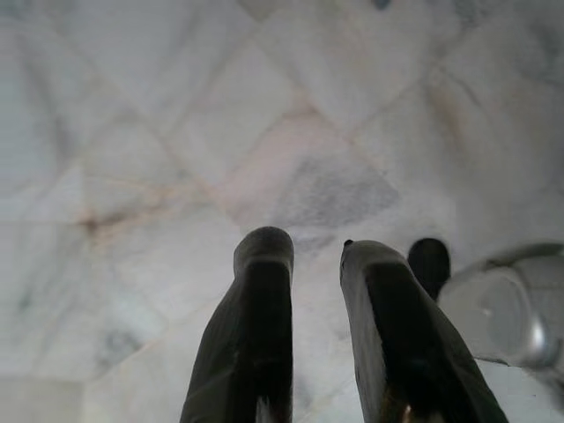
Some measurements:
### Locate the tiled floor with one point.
(177, 132)

